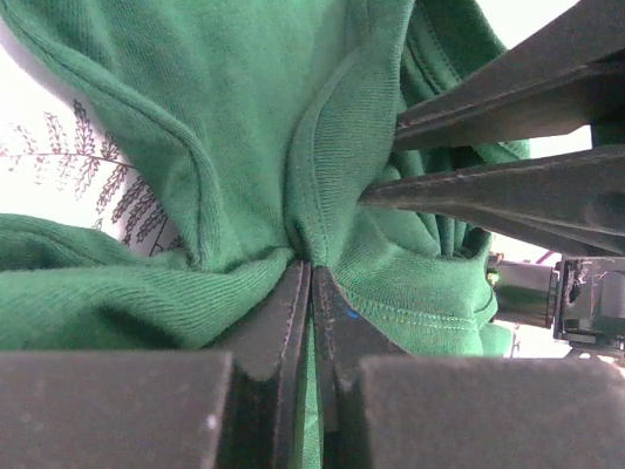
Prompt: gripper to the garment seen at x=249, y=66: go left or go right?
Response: Left.

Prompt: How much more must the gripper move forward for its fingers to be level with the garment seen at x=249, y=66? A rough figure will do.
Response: 1 inch.

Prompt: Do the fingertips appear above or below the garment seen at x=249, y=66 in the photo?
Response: The fingertips appear below the garment seen at x=249, y=66 in the photo.

